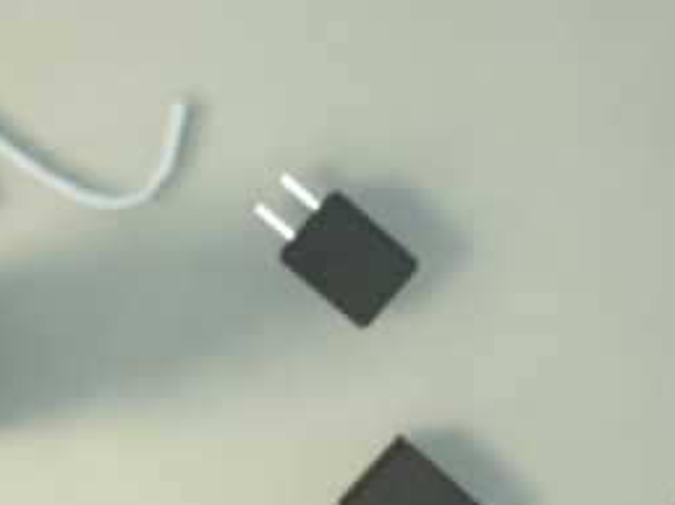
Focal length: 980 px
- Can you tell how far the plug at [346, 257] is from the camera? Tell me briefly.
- Its depth is about 32.4 cm.
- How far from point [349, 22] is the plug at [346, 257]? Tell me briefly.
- It's about 8.0 cm.
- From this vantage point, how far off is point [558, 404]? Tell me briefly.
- 35.2 cm, roughly.
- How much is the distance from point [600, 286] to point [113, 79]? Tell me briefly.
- roughly 18.1 cm
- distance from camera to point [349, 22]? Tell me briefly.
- Depth: 34.3 cm.
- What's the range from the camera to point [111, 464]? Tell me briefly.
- Estimated at 34.6 cm.
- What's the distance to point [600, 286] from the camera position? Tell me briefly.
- Around 35.1 cm.
